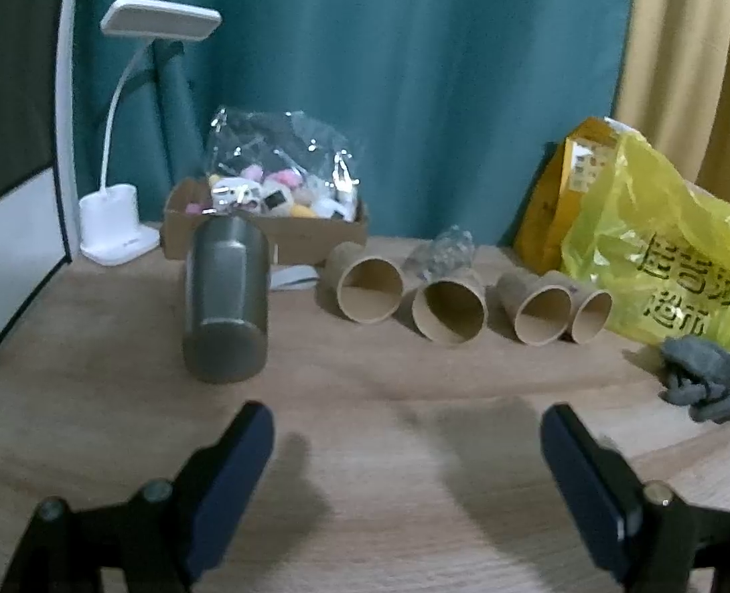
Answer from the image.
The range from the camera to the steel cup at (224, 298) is 306 millimeters.
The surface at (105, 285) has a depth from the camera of 414 millimeters.
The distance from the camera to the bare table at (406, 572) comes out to 205 millimeters.
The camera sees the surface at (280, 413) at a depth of 306 millimeters.
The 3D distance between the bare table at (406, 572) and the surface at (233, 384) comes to 200 millimeters.
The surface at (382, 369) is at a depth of 369 millimeters.
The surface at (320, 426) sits 301 millimeters from the camera.
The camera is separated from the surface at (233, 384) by 325 millimeters.
